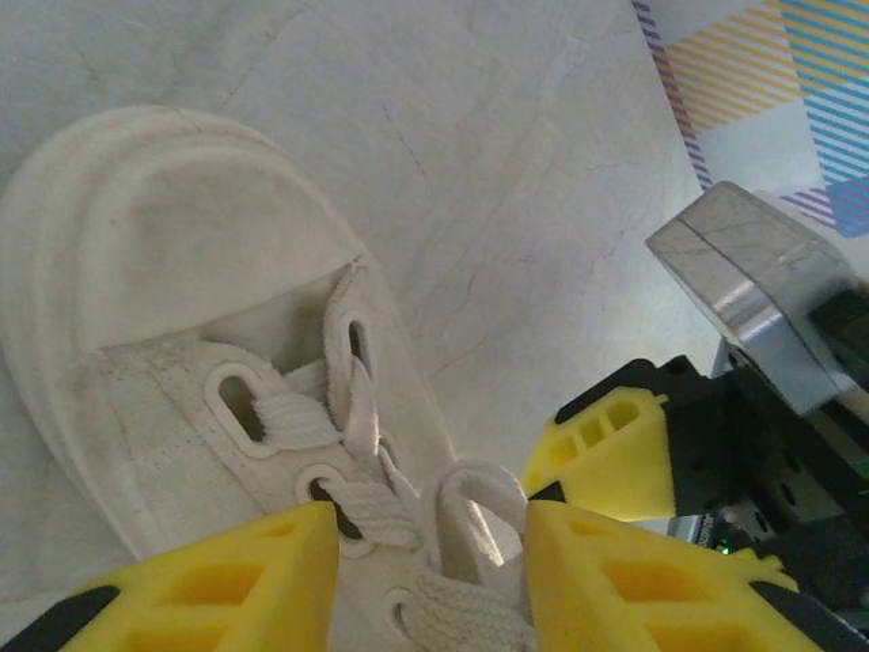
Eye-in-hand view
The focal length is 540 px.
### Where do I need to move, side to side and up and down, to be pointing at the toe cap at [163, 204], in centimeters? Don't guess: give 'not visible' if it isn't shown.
Left: 5 centimeters, then up: 5 centimeters

